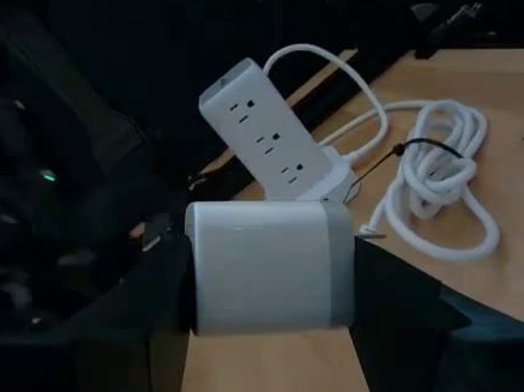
Q: open gripper how much for the white charger block at (273, 246)? Answer in cm.
A: 4
Q: Give me the range from the camera to the power strip at (302, 173). Answer in cm.
A: 34
